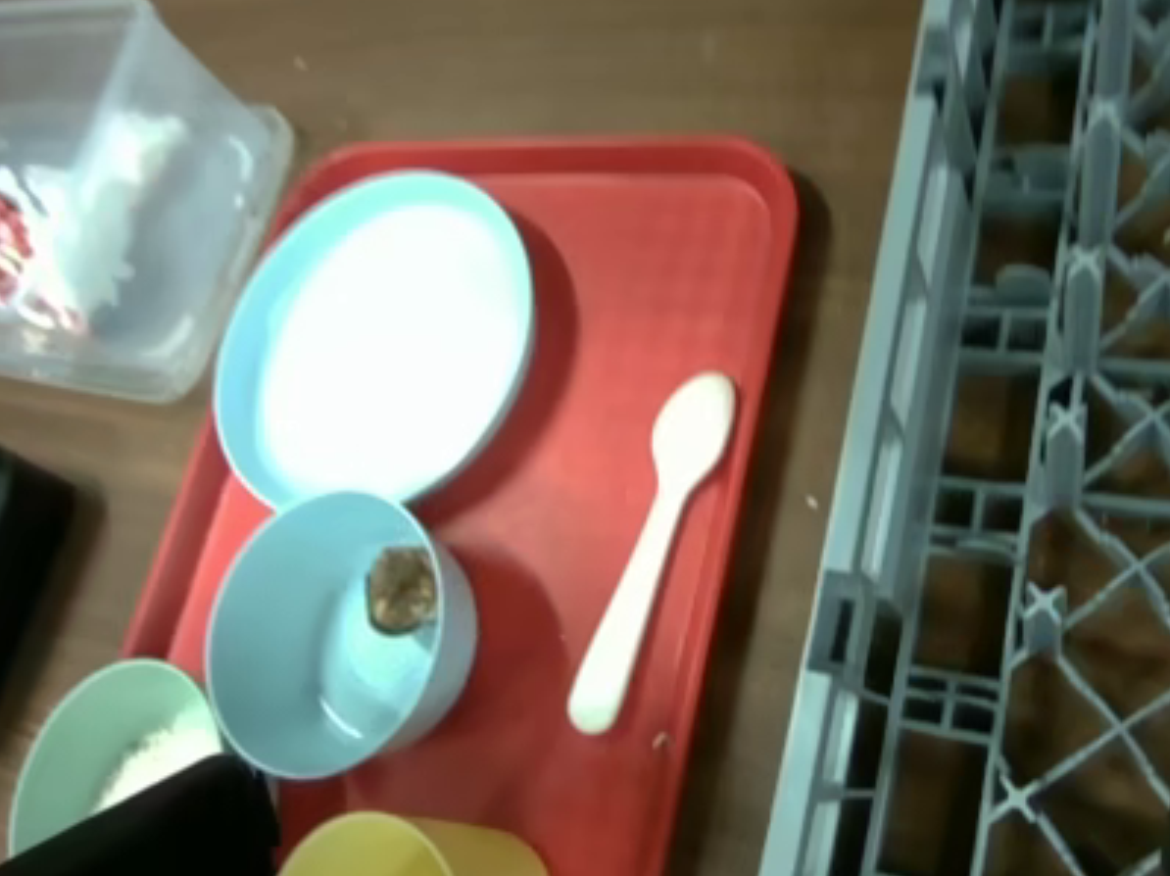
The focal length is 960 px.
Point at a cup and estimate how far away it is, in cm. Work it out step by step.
Position in the image: (327, 689)
Opposite edges: (210, 685), (464, 576)
Span in pixels = sqrt((464 - 210)**2 + (685 - 576)**2) = 276 px
Real span ~ 11.9 cm
Distance from the camera = focal length * real span / span in pixels = 960 * 11.9 / 276 = 41.4 cm
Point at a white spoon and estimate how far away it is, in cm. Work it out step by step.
Position in the image: (701, 410)
Opposite edges: (590, 734), (710, 375)
Span in pixels = sqrt((710 - 590)**2 + (734 - 375)**2) = 379 px
Real span ~ 15.7 cm
Distance from the camera = focal length * real span / span in pixels = 960 * 15.7 / 379 = 39.8 cm
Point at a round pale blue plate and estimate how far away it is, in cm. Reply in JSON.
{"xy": [380, 330], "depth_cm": 48.6}
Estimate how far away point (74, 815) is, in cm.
44.0
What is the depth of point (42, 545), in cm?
51.5
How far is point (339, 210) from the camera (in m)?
0.508
